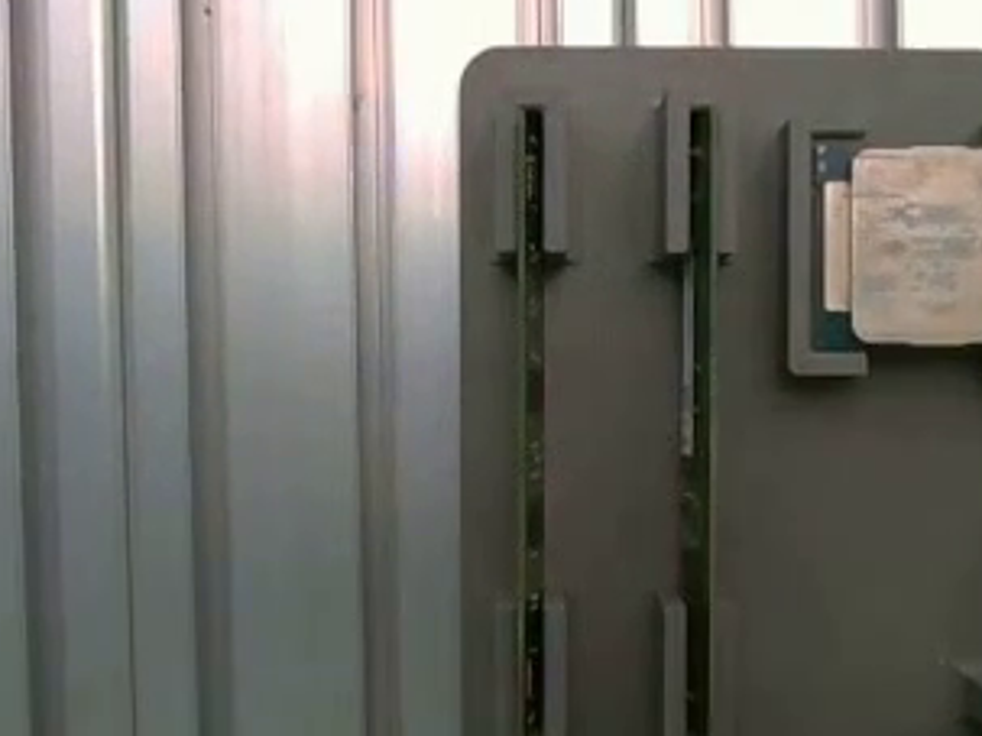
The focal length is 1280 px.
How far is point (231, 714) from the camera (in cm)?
30.1
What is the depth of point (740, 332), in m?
0.29
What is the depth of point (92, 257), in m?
0.30
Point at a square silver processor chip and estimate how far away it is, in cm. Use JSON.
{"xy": [947, 218], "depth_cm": 27.9}
